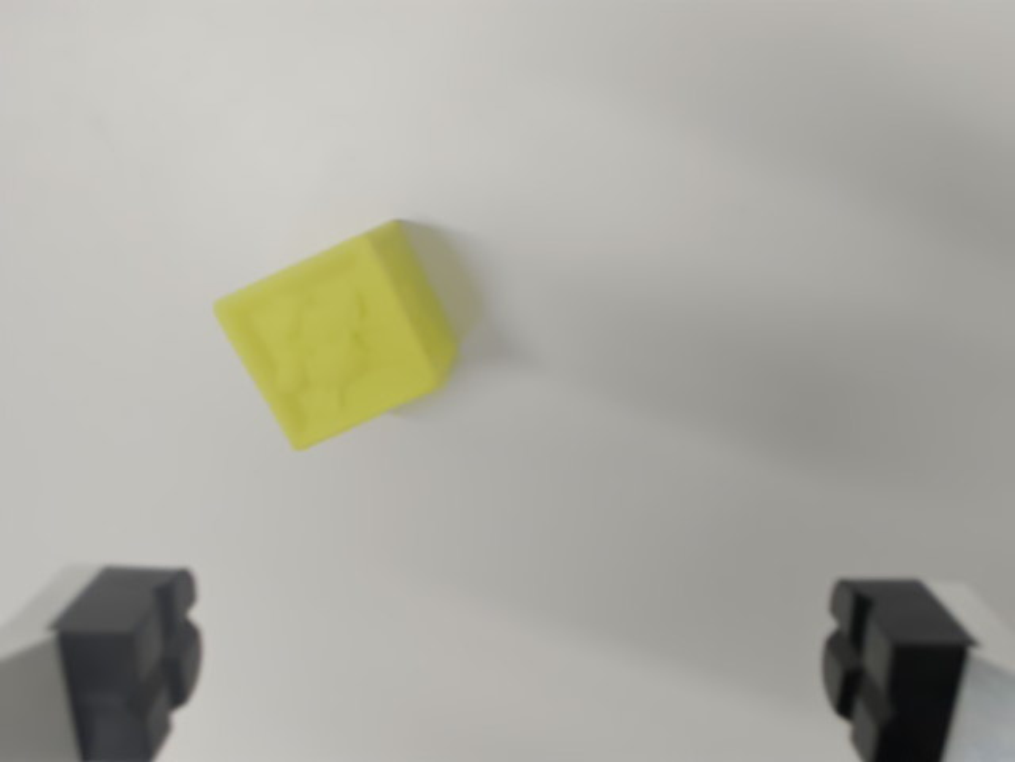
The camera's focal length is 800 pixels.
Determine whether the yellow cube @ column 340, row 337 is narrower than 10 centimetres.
Yep.
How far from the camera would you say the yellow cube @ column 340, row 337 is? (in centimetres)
25.5
